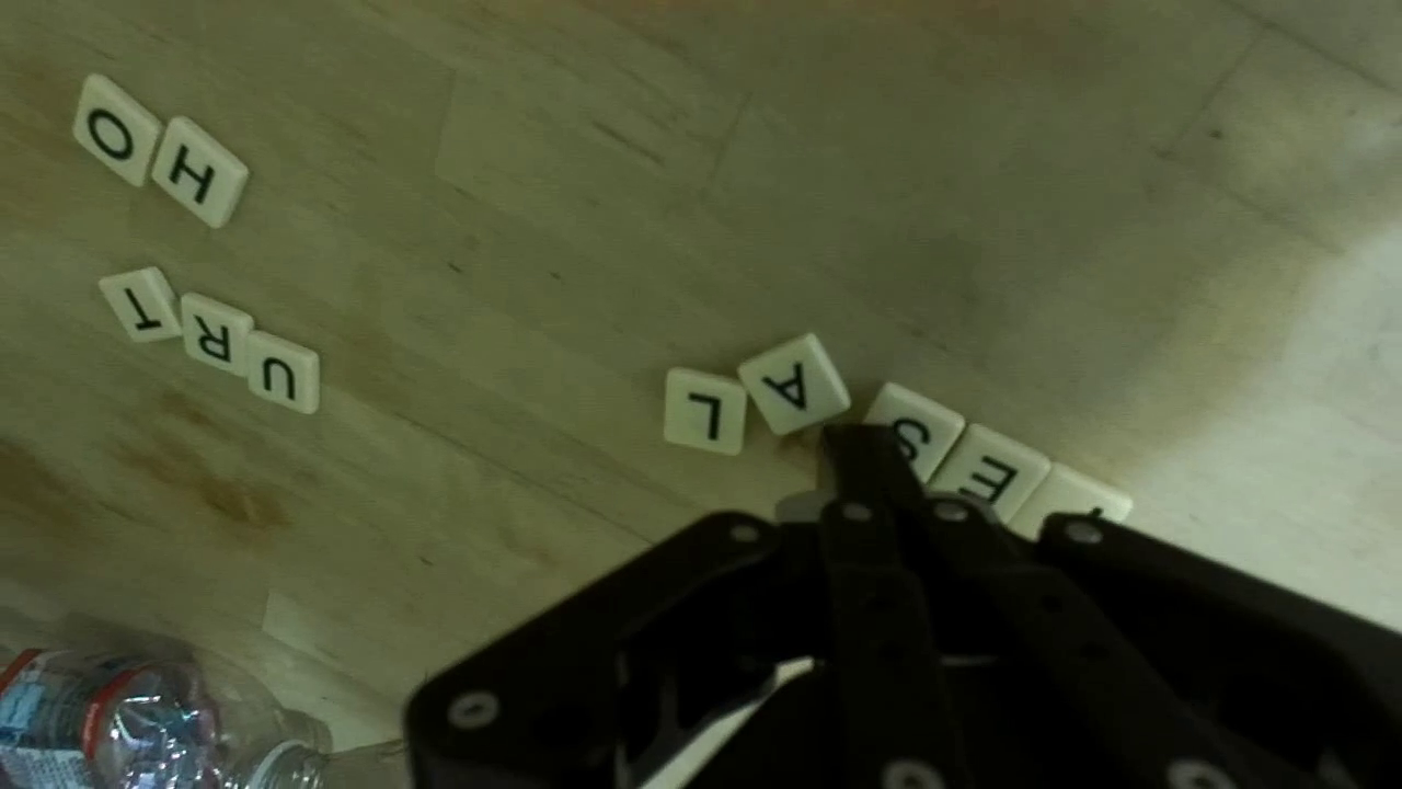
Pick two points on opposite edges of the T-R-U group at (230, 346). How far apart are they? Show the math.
True span: about 6.4 cm
Edges: (100, 281), (319, 392)
Apparent span = sqrt((319 - 100)^2 + (392 - 281)^2) = 246 px
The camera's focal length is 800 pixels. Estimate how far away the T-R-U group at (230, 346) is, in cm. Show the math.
Distance from the camera = focal length * true span / apparent span = 800 * 6.4 / 246 = 20.8 cm
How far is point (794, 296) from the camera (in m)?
0.17
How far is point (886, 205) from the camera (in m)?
0.15
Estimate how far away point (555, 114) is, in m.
0.16
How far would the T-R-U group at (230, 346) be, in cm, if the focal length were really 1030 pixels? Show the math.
Distance from the camera = focal length * true span / apparent span = 1030 * 6.4 / 246 = 26.8 cm
